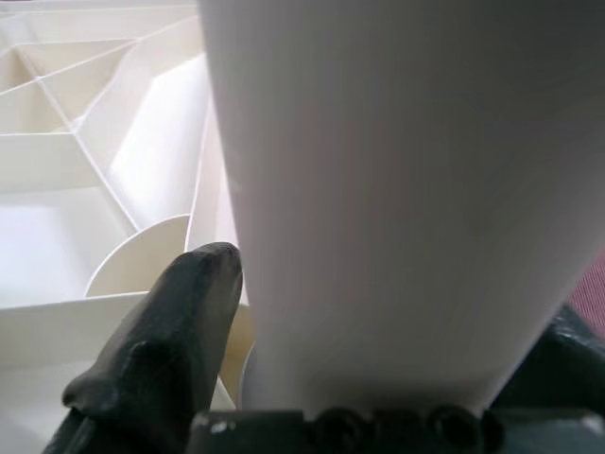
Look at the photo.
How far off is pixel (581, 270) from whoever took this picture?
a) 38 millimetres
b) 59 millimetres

b)

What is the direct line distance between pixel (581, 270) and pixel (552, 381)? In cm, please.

1.8 centimetres.

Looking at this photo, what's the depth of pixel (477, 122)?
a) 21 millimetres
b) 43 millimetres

b)

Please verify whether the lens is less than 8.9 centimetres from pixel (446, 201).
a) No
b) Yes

b)

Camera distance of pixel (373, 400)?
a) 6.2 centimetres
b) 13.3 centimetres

a)

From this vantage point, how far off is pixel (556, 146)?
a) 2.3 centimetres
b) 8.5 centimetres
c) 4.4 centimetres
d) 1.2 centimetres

c)

